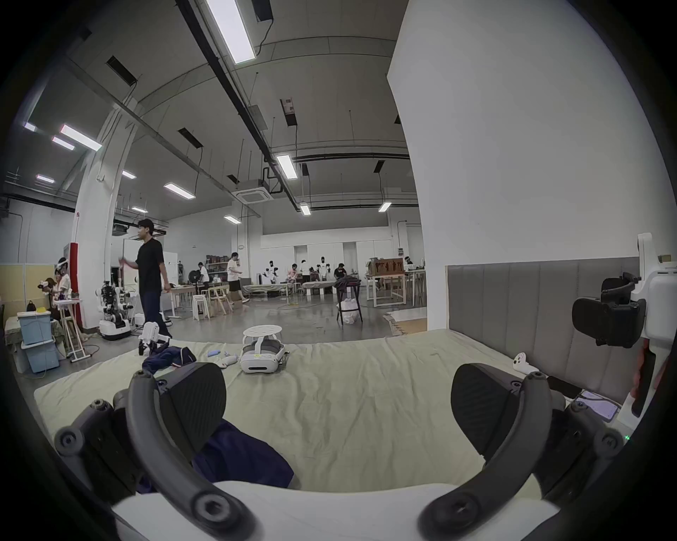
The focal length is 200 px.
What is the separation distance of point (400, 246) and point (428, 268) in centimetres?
625.9

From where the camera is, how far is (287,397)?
53.5 cm

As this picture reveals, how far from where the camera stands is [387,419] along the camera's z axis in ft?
1.349

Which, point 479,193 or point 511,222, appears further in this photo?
point 479,193

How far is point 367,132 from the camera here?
5.280m

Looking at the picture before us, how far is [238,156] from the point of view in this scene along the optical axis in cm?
560.0

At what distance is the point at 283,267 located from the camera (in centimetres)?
719.0

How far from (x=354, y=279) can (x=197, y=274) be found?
414.2 centimetres

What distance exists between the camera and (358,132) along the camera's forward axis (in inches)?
208.71

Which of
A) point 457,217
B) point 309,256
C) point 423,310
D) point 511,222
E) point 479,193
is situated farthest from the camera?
point 309,256

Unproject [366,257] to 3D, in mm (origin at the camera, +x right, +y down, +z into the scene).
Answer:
(1007, -498, 7296)

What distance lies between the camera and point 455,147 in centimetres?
88.4

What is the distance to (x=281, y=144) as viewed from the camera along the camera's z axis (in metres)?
5.514

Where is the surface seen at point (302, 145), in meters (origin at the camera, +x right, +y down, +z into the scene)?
(-1.191, -4.095, 5.623)

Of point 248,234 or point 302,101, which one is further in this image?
point 248,234

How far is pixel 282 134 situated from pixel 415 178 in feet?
18.098

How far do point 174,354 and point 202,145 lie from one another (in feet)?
22.546

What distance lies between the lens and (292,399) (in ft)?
1.730

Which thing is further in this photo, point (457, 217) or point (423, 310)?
point (423, 310)

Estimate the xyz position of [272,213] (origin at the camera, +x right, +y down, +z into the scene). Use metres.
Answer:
(-2.714, -2.362, 7.714)

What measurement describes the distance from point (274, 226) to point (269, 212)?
2.383 feet

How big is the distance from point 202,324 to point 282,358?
352.0 centimetres

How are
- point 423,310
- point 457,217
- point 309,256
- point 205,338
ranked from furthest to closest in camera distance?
point 309,256 → point 423,310 → point 205,338 → point 457,217
